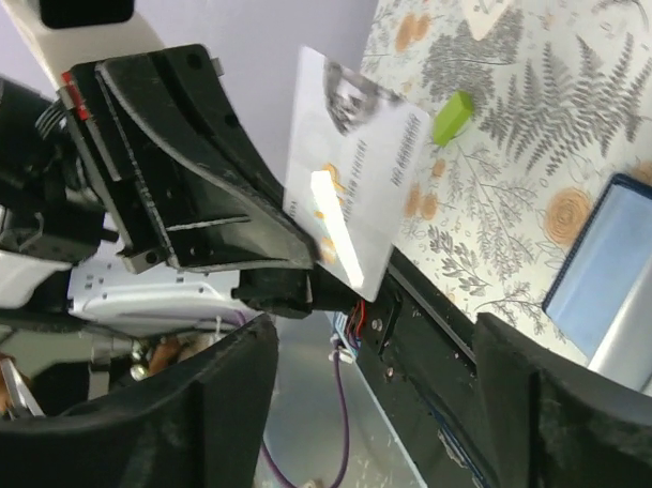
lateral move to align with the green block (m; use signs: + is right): 0.071
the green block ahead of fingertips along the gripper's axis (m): 0.298
